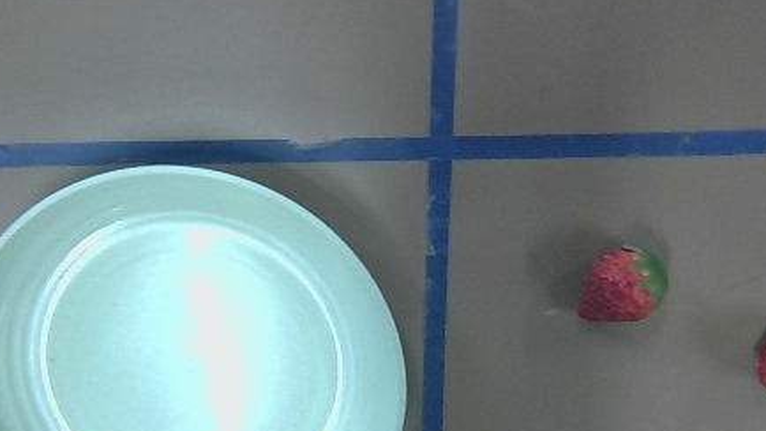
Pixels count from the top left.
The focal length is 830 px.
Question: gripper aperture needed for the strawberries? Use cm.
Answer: 2.9 cm

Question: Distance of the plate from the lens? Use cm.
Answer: 37.3 cm

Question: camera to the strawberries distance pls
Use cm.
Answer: 33.1 cm

